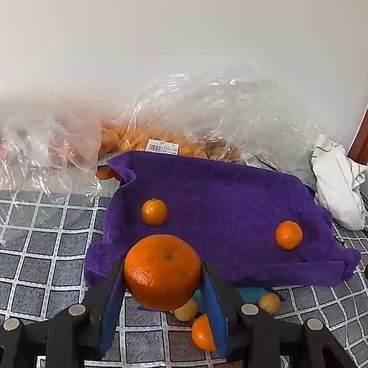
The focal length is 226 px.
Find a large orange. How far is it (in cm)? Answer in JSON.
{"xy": [162, 273], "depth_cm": 10.4}
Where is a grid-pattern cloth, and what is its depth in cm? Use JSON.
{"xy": [20, 267], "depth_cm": 22.1}
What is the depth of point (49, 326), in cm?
6.3
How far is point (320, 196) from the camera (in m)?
0.392
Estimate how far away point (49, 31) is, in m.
0.297
